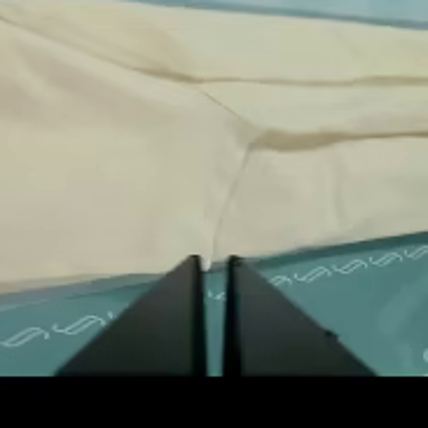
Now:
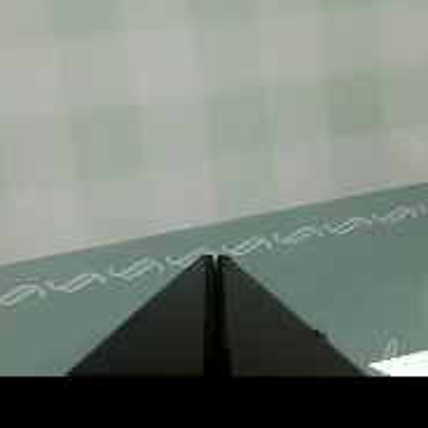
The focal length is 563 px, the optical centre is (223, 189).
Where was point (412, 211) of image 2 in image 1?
[366, 264]
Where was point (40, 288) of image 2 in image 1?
[47, 333]
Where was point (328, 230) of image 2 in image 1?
[299, 280]
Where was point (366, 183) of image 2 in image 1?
[329, 239]
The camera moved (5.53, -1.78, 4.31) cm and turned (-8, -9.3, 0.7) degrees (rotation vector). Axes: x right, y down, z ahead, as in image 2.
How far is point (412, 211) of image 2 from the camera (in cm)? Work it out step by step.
In image 1: (366, 264)
Lens distortion: small
With the camera's turn undone = (366, 264) rotated by (8, 9.3, -0.7) degrees = (467, 184)
Shift in x = 467 - 412 = 55 px
Pixels from centre = 467 - 223 = 244 px
Depth = (focal length * move right - pixels from centre * move ahead) / shift = (563 * 5.53 - 244 * 4.31) / 55 = (3113.39 - 1051.64) / 55 = 2061.75 / 55 = 37.5 cm
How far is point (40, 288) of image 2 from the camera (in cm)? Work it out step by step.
In image 1: (47, 333)
Lens distortion: small
With the camera's turn undone = (47, 333) rotated by (8, 9.3, -0.7) degrees = (148, 249)
Shift in x = 148 - 40 = 108 px
Pixels from centre = 148 - 223 = -75 px
Depth = (focal length * move right - pixels from centre * move ahead) / shift = (563 * 5.53 - (-75) * 4.31) / 108 = (3113.39 - (-323.25)) / 108 = 3436.64 / 108 = 31.8 cm
